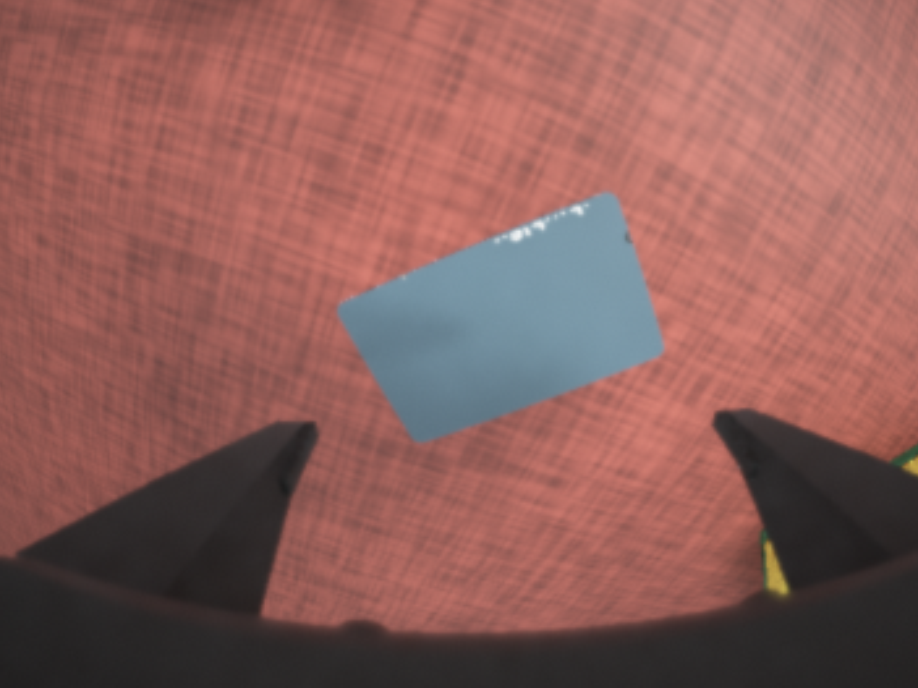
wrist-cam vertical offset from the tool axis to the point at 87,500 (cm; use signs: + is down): 9.5
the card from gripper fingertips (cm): 5.0
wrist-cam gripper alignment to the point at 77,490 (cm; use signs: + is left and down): [21.1, 8.9]
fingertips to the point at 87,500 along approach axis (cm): 5.5
